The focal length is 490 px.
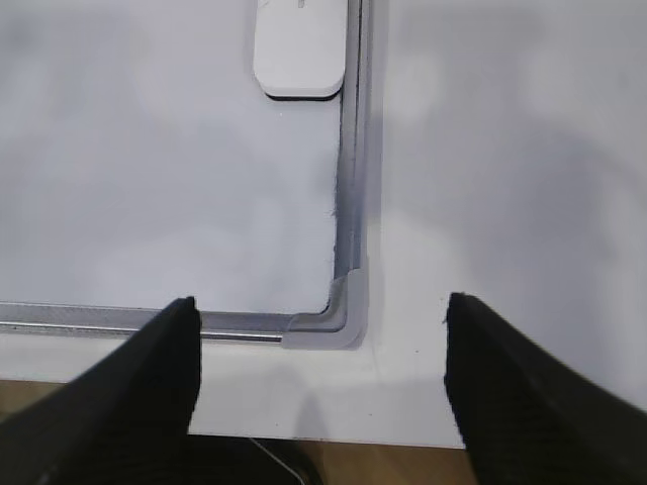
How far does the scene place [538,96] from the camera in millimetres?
357

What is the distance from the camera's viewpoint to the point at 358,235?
320mm

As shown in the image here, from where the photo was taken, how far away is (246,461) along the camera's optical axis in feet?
0.958

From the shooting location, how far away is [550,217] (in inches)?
13.00

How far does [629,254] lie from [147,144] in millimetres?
330

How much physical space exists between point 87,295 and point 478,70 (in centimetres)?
31.0

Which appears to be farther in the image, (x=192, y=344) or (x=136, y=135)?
(x=136, y=135)

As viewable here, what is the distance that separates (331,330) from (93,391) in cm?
22.4

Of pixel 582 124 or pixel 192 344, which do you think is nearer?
pixel 192 344

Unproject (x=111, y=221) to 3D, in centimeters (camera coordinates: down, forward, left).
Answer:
(-0.2, 33.1, 14.2)

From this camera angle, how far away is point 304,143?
1.129 ft

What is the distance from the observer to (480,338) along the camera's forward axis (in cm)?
9.9

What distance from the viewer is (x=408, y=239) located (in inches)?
12.93

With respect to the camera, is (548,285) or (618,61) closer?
(548,285)

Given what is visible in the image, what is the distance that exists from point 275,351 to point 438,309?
105 mm

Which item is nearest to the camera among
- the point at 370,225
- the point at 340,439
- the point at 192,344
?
the point at 192,344

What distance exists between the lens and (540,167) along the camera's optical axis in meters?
0.341

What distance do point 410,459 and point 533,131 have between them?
230 millimetres

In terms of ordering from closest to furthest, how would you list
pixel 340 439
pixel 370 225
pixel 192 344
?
pixel 192 344, pixel 340 439, pixel 370 225

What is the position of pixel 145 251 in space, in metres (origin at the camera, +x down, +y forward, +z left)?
(0.018, 0.324, 0.117)

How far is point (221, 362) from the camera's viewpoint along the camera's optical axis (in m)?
0.307

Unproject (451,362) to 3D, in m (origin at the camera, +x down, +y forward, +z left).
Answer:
(0.032, 0.116, -0.029)

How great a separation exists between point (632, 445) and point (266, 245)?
0.269m
